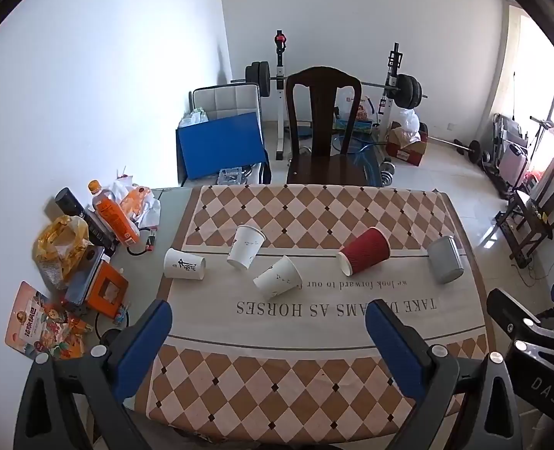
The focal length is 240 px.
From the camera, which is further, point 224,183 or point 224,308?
point 224,183

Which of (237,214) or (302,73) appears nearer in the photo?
(237,214)

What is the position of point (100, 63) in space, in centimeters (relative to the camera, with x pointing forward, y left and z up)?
(44.7, 54.2, 51.6)

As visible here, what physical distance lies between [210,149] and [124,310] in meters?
0.922

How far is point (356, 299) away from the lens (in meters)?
0.492

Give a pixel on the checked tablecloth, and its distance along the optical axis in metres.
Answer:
(304,210), 0.660 metres

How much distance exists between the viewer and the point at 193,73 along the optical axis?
3.818 ft

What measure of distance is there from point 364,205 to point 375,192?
0.075 metres

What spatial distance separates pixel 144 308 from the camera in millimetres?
483

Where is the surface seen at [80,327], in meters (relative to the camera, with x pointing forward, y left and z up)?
(0.391, 0.484, -0.251)

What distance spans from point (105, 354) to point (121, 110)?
0.865 meters

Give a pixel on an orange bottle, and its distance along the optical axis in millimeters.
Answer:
[111, 213], 488 millimeters

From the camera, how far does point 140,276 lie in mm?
538

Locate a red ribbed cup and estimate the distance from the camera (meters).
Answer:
(364, 250), 0.492 meters

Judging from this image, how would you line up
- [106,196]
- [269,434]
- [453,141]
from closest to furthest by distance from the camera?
[269,434], [106,196], [453,141]

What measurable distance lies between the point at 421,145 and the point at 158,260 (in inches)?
87.34

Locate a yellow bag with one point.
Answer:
(60,248)

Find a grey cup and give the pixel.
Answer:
(445, 260)

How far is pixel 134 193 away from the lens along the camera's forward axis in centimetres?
66.3

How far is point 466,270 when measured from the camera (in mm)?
509

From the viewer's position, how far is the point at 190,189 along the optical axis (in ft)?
2.419

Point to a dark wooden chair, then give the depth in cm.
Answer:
[323,124], 123.0 cm

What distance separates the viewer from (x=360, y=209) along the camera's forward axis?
25.89 inches
